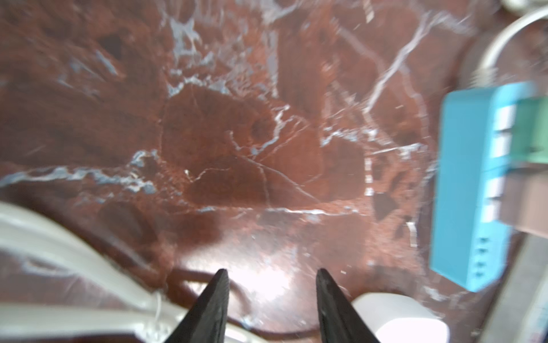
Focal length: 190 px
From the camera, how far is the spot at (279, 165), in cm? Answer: 11.7 cm.
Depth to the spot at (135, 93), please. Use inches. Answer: 3.4 in.
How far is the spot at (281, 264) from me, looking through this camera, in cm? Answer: 13.0 cm.
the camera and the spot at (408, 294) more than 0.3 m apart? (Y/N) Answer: N.
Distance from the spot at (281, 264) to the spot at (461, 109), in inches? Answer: 6.9 in.
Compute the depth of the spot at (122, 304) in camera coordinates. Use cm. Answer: 9.5 cm.
